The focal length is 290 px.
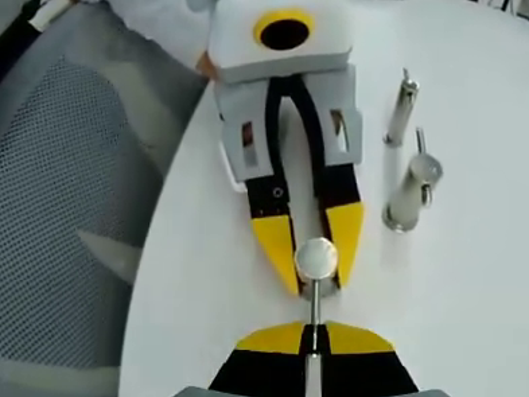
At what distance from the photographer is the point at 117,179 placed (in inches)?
10.50

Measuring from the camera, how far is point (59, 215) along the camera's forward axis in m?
0.198

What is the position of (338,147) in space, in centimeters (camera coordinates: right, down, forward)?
(4.0, -2.8, 15.1)

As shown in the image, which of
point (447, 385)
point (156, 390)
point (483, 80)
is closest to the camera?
point (447, 385)

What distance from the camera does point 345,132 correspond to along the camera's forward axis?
0.151 meters

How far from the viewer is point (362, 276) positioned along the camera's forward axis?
174mm

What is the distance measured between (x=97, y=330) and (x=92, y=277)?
0.183ft

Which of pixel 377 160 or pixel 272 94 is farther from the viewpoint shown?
pixel 377 160

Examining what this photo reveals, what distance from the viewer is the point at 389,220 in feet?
0.610

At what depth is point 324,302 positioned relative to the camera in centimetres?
17.1

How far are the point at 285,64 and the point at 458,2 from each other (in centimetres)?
50.4

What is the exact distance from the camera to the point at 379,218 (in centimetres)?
19.1

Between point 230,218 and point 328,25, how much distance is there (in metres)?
0.146

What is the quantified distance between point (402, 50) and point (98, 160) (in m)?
0.351

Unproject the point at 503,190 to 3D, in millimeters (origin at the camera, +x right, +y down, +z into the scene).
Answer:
(199, -7, 179)

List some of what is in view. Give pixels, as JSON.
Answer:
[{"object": "cotter pin", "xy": [317, 307]}]

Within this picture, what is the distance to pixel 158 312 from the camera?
0.610 ft

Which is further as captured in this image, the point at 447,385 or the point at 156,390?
the point at 156,390
